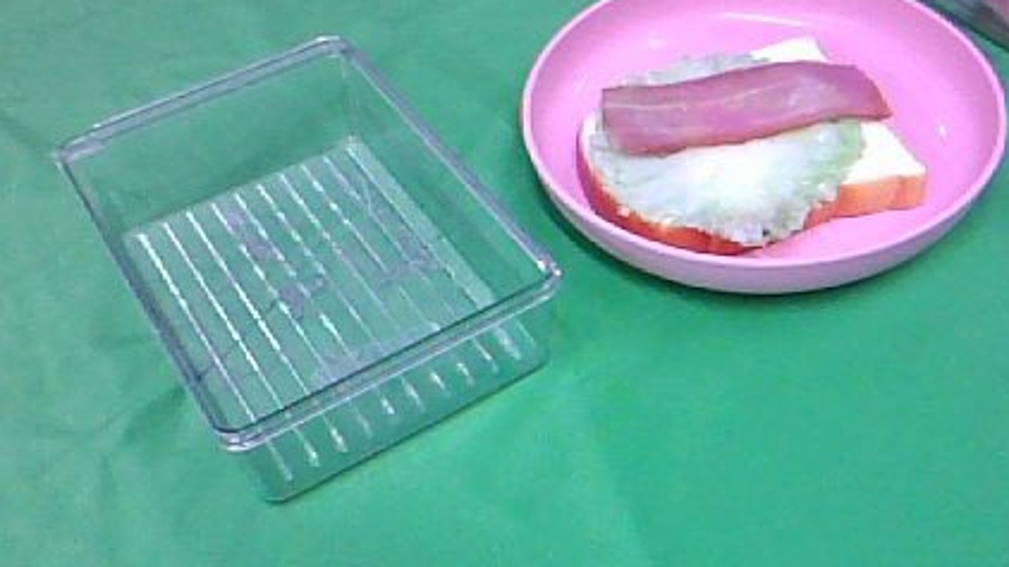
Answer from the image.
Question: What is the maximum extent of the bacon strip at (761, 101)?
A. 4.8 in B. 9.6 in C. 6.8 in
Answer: A

